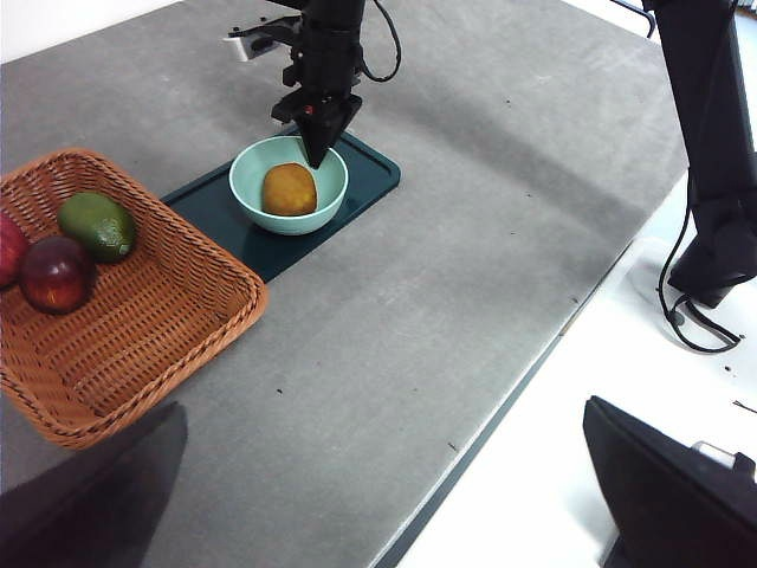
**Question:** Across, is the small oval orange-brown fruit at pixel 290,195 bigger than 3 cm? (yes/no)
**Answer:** Yes

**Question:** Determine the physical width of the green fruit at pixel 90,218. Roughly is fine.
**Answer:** Approximately 5 cm

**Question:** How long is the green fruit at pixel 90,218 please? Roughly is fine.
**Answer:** Approximately 7 cm

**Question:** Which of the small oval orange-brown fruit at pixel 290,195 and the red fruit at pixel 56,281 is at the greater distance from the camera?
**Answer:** The small oval orange-brown fruit

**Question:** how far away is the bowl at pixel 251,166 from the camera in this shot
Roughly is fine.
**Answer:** Approximately 59 cm

